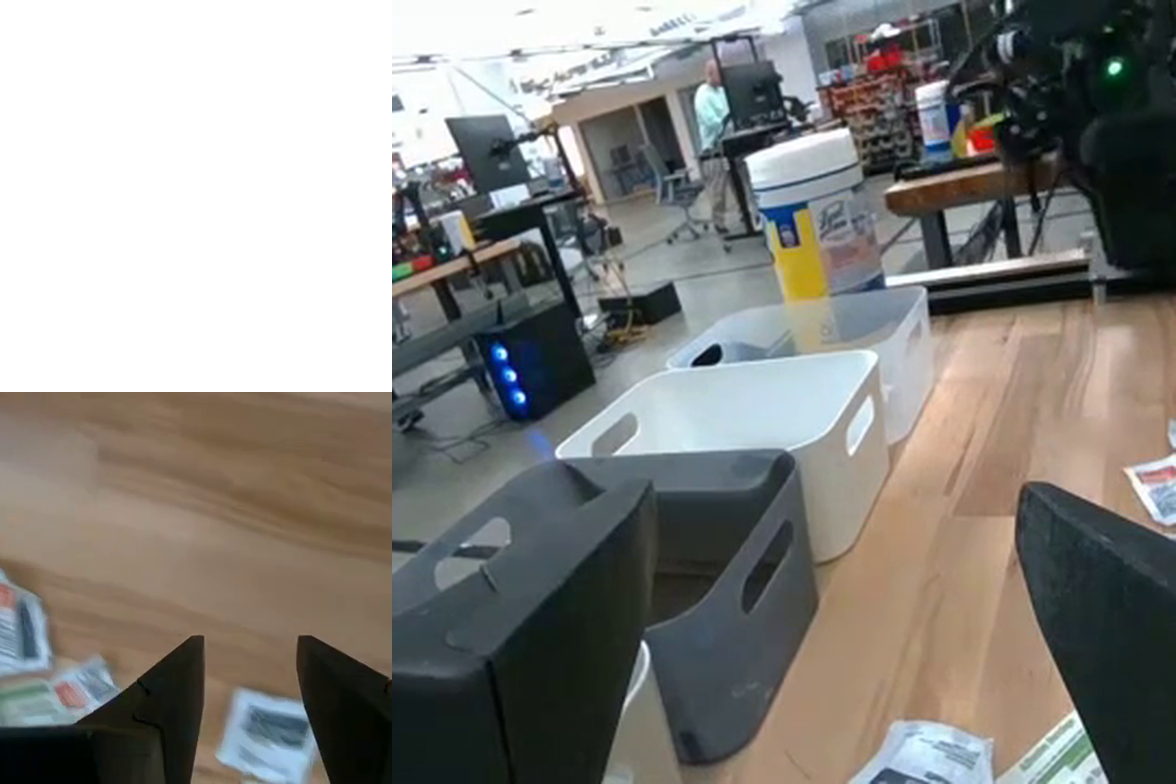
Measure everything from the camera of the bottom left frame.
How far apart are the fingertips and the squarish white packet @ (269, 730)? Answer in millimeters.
107mm.

